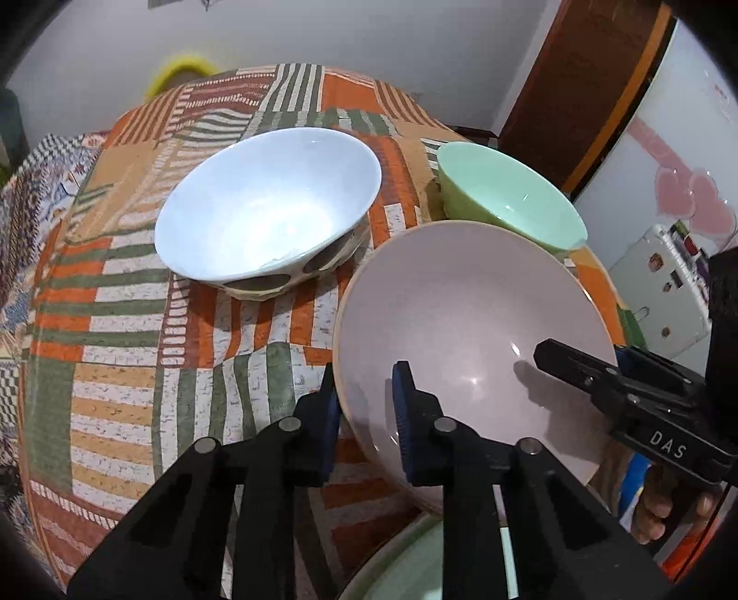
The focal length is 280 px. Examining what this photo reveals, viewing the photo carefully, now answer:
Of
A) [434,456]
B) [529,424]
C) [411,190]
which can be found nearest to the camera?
[434,456]

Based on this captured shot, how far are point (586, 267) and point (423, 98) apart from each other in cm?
170.4

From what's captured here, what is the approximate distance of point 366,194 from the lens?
5.78 inches

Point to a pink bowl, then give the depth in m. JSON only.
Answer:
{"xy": [466, 318], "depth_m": 0.163}

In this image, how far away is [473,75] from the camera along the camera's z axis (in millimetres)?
1338

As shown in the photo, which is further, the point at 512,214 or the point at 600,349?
the point at 512,214

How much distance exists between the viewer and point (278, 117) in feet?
1.158

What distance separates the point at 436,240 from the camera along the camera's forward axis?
151 mm

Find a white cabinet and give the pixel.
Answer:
[664,286]

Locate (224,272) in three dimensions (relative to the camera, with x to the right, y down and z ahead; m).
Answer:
(-0.092, -0.016, 0.163)

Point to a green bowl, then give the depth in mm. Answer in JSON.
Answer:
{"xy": [507, 203], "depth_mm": 243}

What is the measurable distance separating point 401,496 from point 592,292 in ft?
0.808

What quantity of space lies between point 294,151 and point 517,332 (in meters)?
0.203

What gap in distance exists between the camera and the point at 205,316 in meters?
0.157

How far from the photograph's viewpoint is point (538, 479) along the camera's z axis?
0.051 m

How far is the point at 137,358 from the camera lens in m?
0.133

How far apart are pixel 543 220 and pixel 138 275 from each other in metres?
0.346

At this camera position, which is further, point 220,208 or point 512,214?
point 512,214

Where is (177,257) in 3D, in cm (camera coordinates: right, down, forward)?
(-10.3, -2.2, 12.6)

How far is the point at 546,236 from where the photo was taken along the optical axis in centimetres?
22.0

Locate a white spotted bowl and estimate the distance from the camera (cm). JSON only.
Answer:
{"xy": [272, 216], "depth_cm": 19.7}
